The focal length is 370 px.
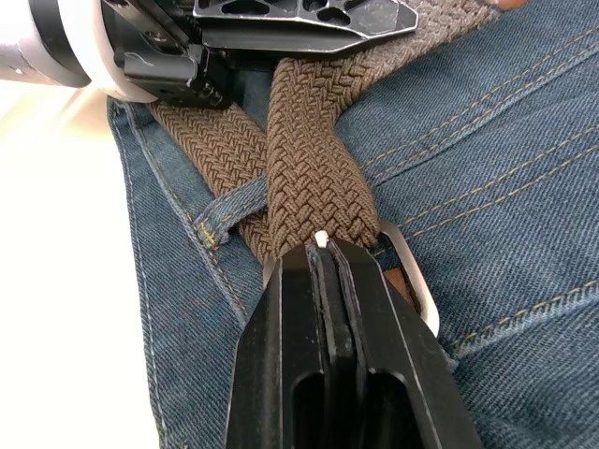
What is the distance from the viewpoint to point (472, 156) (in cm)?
12.0

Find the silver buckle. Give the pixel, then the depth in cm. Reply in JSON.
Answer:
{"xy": [415, 286], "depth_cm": 8.9}

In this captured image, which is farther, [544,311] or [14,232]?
[14,232]

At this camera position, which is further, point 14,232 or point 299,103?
point 14,232

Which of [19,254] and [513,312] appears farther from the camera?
[19,254]

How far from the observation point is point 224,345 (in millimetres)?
116

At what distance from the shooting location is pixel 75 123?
0.837 ft

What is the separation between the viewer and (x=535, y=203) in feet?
0.339

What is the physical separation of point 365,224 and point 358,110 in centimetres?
5.8

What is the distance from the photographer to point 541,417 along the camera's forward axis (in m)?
0.077

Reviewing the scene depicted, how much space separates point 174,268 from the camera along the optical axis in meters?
0.141

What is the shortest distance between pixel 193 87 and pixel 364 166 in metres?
0.072

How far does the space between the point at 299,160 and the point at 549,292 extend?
0.253 ft

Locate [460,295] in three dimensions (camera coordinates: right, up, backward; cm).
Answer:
(4.2, -1.9, -9.5)

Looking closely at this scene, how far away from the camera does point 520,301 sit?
3.50 inches

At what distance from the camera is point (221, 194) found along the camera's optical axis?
13.7 cm

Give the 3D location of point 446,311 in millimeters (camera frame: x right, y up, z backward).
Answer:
(38, -24, -94)

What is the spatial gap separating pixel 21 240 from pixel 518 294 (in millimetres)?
246
